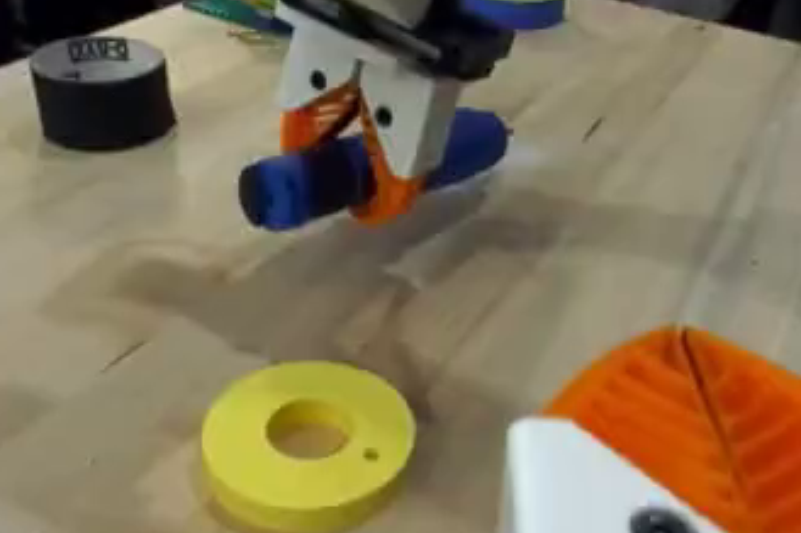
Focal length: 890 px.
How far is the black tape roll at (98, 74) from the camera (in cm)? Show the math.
Real size ≈ 8.1 cm
Edges: (37, 103), (166, 82)
Size in the image = √((166 - 37)² + (103 - 82)²) = 131 px
Distance from the camera = focal length · real size / size in the image = 890 · 8.1 / 131 = 55.0 cm
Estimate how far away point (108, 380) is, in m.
0.405
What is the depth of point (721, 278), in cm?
52.7
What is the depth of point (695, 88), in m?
0.777
